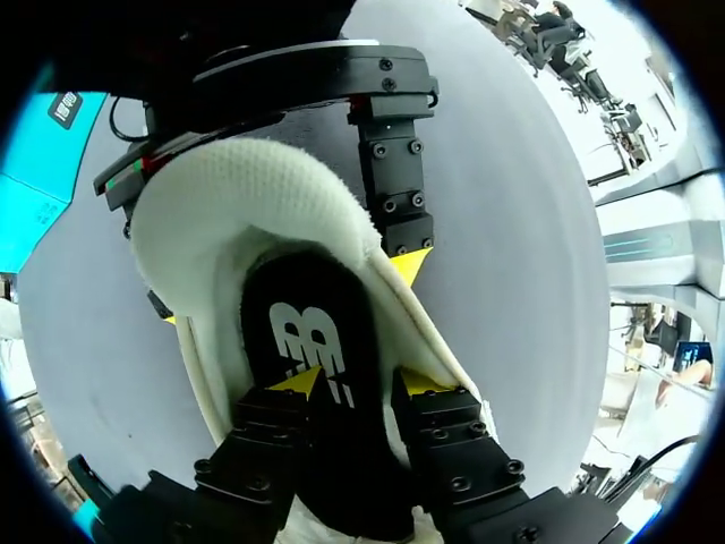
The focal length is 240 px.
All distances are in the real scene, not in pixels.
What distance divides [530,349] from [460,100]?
249 mm

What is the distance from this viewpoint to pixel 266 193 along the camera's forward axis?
5.0cm

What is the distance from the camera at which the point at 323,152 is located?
147 mm

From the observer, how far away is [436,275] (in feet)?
0.51

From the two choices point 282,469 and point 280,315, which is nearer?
point 282,469

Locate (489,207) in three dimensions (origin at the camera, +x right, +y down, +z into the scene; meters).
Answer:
(0.105, -0.057, 0.169)

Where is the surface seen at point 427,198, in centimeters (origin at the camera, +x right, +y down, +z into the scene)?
(4.7, -5.6, 15.9)

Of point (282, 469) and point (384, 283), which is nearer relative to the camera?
point (282, 469)

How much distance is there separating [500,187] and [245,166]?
0.20m

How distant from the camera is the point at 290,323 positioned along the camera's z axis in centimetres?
9.9

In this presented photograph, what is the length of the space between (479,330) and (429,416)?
0.12 meters

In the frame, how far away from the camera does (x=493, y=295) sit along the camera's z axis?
0.17m

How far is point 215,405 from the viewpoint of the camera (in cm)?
6.4

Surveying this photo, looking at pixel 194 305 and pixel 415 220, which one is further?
pixel 415 220

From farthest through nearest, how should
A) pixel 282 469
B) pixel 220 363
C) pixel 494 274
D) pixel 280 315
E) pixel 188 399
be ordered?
pixel 494 274, pixel 188 399, pixel 280 315, pixel 220 363, pixel 282 469

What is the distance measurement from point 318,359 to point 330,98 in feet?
0.34

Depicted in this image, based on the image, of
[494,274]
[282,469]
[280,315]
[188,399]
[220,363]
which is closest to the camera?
[282,469]

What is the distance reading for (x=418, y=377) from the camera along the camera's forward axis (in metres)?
0.09

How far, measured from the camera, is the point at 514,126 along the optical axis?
7.39 inches

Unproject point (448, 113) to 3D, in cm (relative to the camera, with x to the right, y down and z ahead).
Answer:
(7.9, -14.8, 16.9)

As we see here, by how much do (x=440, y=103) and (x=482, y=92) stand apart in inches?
3.21

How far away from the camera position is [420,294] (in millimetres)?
154

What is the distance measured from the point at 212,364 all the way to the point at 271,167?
67 mm
